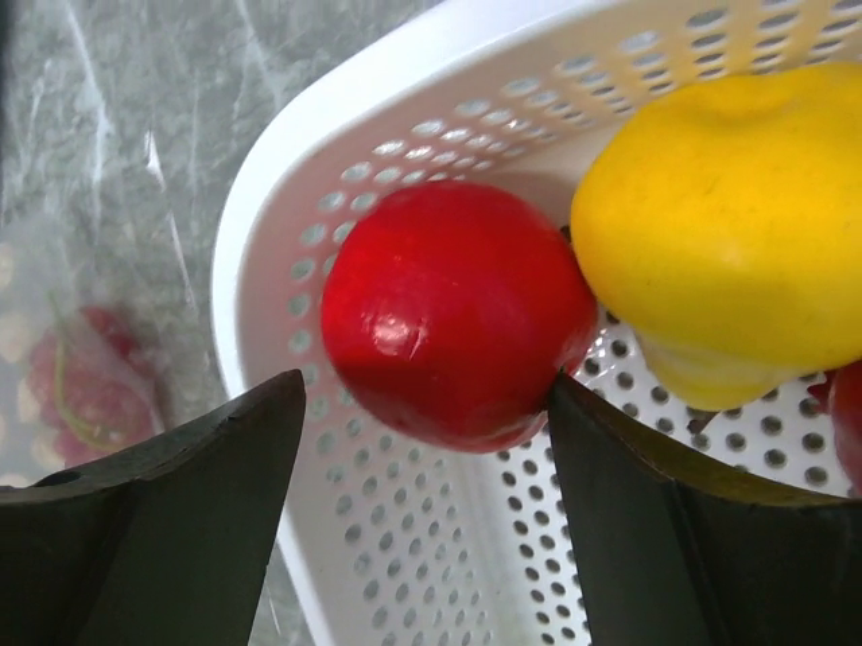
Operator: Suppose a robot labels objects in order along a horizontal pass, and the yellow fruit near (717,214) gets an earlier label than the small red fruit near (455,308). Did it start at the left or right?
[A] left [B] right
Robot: [B] right
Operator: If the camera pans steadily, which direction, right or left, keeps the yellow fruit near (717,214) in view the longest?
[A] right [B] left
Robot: [A] right
